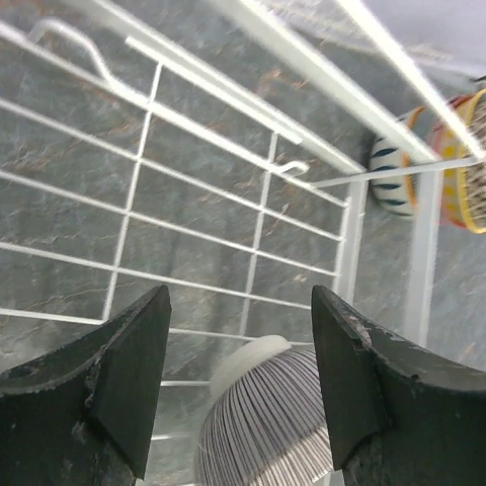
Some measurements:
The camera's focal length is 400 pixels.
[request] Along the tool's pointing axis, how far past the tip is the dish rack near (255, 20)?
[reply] around 8.6cm
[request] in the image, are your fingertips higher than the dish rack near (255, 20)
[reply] no
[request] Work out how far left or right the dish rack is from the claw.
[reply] 0.7cm right
